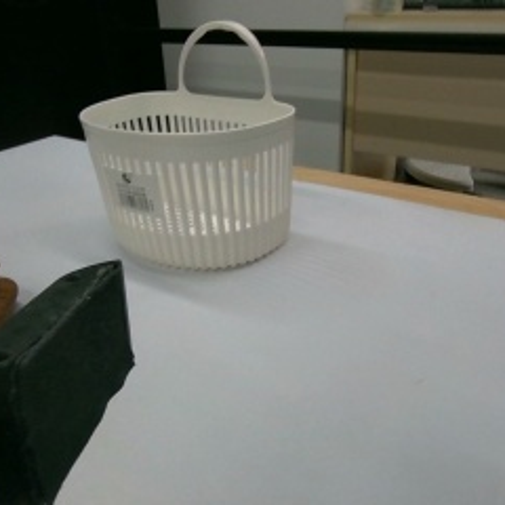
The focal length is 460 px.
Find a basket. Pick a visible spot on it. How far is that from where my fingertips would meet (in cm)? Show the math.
Where the fingertips would meet: pixel (319, 279), depth ≈ 11.2 cm
Basket: pixel (190, 150), depth ≈ 27.6 cm
Ahead = object depth - fingertip depth = 27.6 - 11.2 = 16.4 cm
Right of the fingertips ≈ -6.4 cm
Down from the fingertips ≈ -6.8 cm
Straight-line distance = √(ahead² + right² + down²) = √(16.4² + (-6.4)² + (-6.8)²) = 18.9 cm
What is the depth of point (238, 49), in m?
1.559
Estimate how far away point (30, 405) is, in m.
0.063
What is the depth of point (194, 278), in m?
0.317
